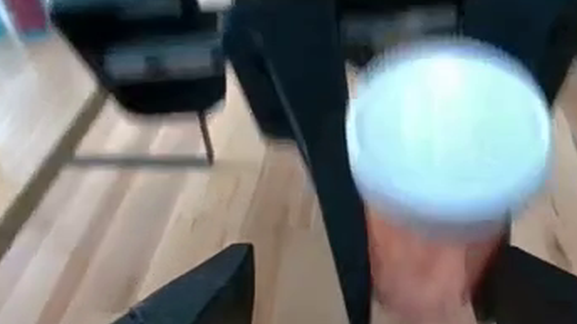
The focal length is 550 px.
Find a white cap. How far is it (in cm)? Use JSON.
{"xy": [448, 120], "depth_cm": 7.5}
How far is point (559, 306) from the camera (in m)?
0.081
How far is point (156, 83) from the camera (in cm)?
19.3
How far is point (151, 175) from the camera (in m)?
0.441
